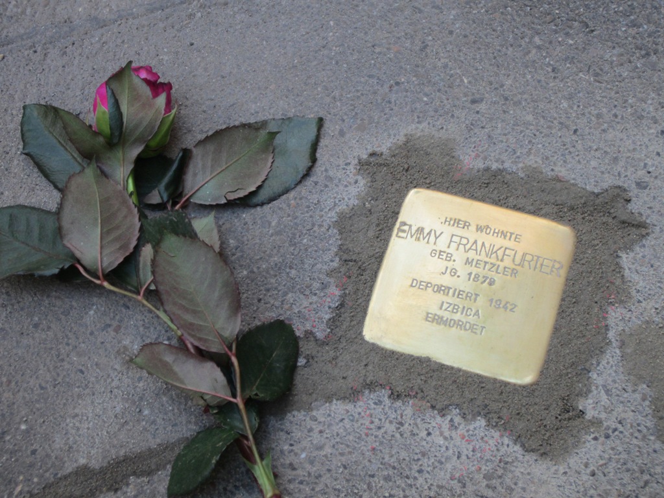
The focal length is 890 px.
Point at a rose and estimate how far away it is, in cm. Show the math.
Position in the image: (155, 93)
Endpoints: (93, 103), (174, 116)
Size in the image = √((174 − 93)² + (116 − 103)²) = 82 px
True size ≈ 4.3 cm
Depth = focal length × true size ÷ size in the image = 890 × 4.3 ÷ 82 = 46.7 cm
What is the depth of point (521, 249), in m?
0.46
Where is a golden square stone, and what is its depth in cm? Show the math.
Position in the image: (471, 286)
Endpoints: (380, 274), (559, 296)
Size in the image = √((559 − 380)² + (296 − 274)²) = 180 px
True size ≈ 9.4 cm
Depth = focal length × true size ÷ size in the image = 890 × 9.4 ÷ 180 = 46.5 cm
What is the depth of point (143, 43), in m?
0.52
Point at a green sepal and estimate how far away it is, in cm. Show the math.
Position in the image: (113, 118)
Endpoints: (110, 87), (115, 144)
Size in the image = √((115 − 110)² + (144 − 87)²) = 57 px
True size ≈ 2.9 cm
Depth = focal length × true size ÷ size in the image = 890 × 2.9 ÷ 57 = 45.3 cm
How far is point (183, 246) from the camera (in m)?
0.42
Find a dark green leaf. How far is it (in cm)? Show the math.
Position in the image: (132, 123)
Endpoints: (118, 183), (131, 63)
Size in the image = √((131 − 118)² + (183 − 63)²) = 121 px
True size ≈ 6.2 cm
Depth = focal length × true size ÷ size in the image = 890 × 6.2 ÷ 121 = 45.6 cm
